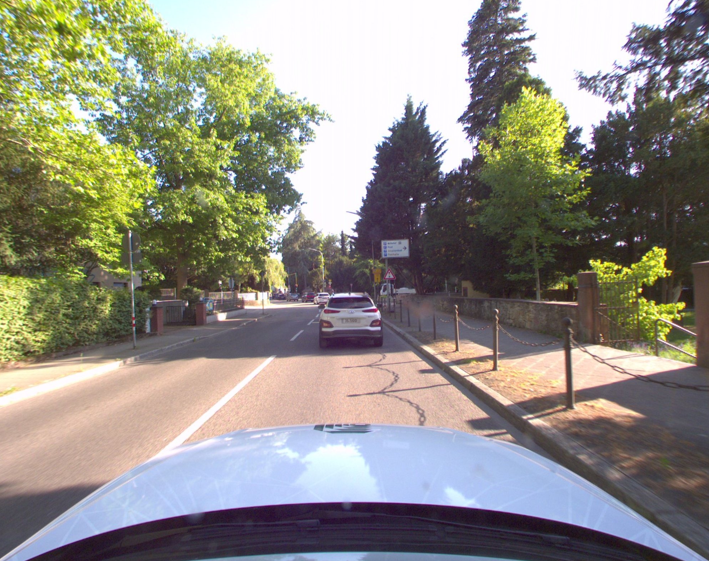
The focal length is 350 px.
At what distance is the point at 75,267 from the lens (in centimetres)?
1023

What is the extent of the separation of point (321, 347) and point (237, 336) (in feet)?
17.1

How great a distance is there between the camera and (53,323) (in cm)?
851

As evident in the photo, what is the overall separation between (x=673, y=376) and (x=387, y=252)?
19204 millimetres

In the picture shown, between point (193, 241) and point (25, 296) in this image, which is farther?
point (193, 241)

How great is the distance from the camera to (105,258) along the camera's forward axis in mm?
11495

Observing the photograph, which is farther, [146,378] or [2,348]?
[2,348]

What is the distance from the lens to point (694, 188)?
18640 millimetres

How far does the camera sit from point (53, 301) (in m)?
8.60

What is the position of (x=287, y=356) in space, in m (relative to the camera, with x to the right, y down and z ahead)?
(-1.66, 1.84, 8.41)

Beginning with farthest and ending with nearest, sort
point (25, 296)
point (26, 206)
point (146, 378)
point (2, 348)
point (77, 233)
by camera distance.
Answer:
point (26, 206) > point (77, 233) > point (25, 296) > point (2, 348) > point (146, 378)

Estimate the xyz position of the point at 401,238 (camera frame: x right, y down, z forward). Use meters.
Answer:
(3.88, -3.49, 29.91)

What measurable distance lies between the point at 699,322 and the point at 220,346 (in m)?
11.0

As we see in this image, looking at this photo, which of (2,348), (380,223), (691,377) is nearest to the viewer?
(691,377)

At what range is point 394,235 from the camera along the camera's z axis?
93.1 feet

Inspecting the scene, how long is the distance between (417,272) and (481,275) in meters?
10.4

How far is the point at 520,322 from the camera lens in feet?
37.7

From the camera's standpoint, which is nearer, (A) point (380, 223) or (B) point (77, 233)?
(B) point (77, 233)

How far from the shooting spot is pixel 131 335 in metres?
12.3

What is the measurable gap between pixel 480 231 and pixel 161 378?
18.2 metres

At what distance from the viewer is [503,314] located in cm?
1275

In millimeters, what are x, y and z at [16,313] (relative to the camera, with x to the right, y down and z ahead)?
(-7675, 743, 7478)

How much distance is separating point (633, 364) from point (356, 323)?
5.74m
